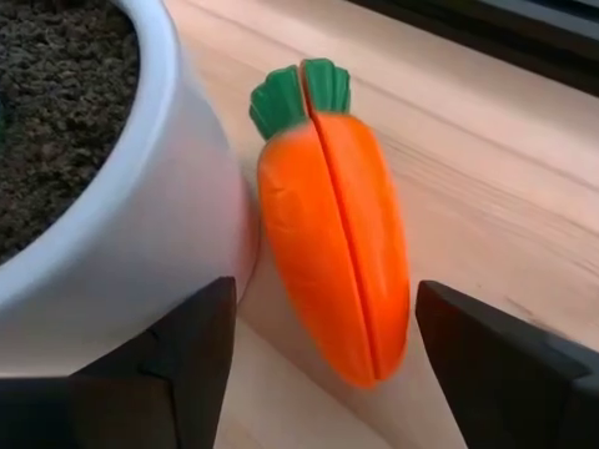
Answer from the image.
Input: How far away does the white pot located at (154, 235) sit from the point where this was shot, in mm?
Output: The depth is 71 mm.
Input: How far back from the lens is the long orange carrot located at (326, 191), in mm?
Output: Roughly 98 mm from the viewpoint.
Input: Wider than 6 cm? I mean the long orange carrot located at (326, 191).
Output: No.
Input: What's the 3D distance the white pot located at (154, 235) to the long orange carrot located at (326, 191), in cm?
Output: ~4.4 cm
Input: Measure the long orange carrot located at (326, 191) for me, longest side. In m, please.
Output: Looks like 0.084 m.
